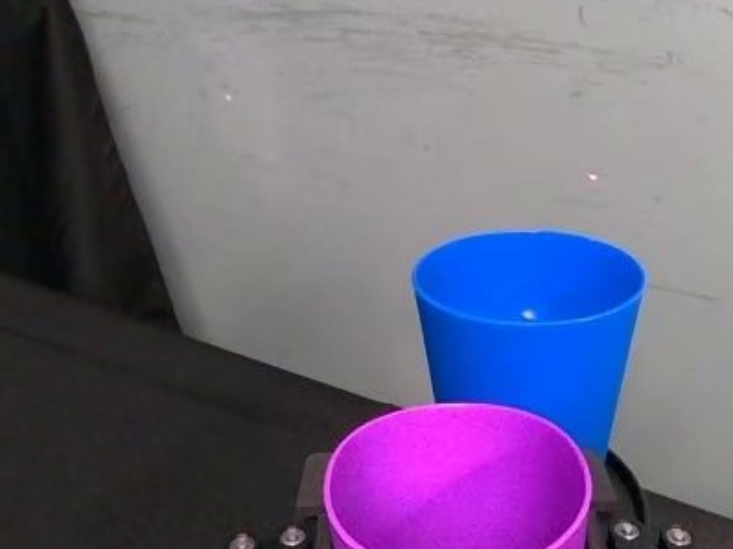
| point <551, 120> depth from viewpoint (mm) | 567 |
| estimated 3D distance, point <551, 120> to point <634, 61> (mm) | 82 |
| distance camera to point <662, 360> (mm) | 615 |
| point <360, 19> camera depth (mm) | 627 |
| point <393, 244> distance from viewpoint (mm) | 733 |
| 3D dist point <393, 244> to point <662, 360> (mm) | 276 |
